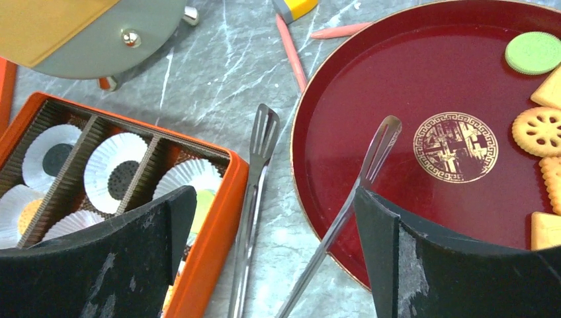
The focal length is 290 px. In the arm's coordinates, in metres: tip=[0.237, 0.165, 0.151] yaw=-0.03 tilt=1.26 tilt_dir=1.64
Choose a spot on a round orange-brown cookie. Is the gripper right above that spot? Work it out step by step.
Round orange-brown cookie: pixel (536, 125)
Going straight down, the gripper lands at: (318, 225)
Error right in the image ≈ 0.191 m
Error up in the image ≈ 0.079 m
Image right, in the arm's axes = (cos(yaw), sin(yaw)) = (cos(-0.03), sin(-0.03)) = (1.000, -0.030)
Image up, in the arm's axes = (-sin(yaw), cos(yaw)) = (0.030, 1.000)
Move = error right × image right + error up × image up = 0.191 × (1.000, -0.030) + 0.079 × (0.030, 1.000) = (0.193, 0.073) m
New position = tip + move = (0.237, 0.165) + (0.193, 0.073) = (0.430, 0.238) m
Distance to move = √(0.193² + 0.073²) = 0.206 m
Lined up (within 0.02 m)? 0.206 ≥ 0.02, so no
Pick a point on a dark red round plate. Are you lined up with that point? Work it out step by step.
Dark red round plate: pixel (419, 69)
Going straight down, the gripper lands at: (318, 225)
Error right in the image ≈ 0.110 m
Error up in the image ≈ 0.158 m
Image right, in the arm's axes = (cos(yaw), sin(yaw)) = (cos(-0.03), sin(-0.03)) = (1.000, -0.030)
Image up, in the arm's axes = (-sin(yaw), cos(yaw)) = (0.030, 1.000)
Move = error right × image right + error up × image up = 0.110 × (1.000, -0.030) + 0.158 × (0.030, 1.000) = (0.115, 0.155) m
New position = tip + move = (0.237, 0.165) + (0.115, 0.155) = (0.352, 0.320) m
Distance to move = √(0.115² + 0.155²) = 0.193 m
Lined up (within 0.02 m)? 0.193 ≥ 0.02, so no
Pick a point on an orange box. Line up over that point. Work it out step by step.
Orange box: pixel (195, 283)
Going straight down, the gripper lands at: (318, 225)
Error right in the image ≈ -0.107 m
Error up in the image ≈ -0.048 m
Image right, in the arm's axes = (cos(yaw), sin(yaw)) = (cos(-0.03), sin(-0.03)) = (1.000, -0.030)
Image up, in the arm's axes = (-sin(yaw), cos(yaw)) = (0.030, 1.000)
Move = error right × image right + error up × image up = -0.107 × (1.000, -0.030) + (-0.048) × (0.030, 1.000) = (-0.108, -0.045) m
New position = tip + move = (0.237, 0.165) + (-0.108, -0.045) = (0.129, 0.120) m
Distance to move = √((-0.108)² + (-0.045)²) = 0.117 m
Lined up before moving (within 0.02 m)? 0.117 ≥ 0.02, so no
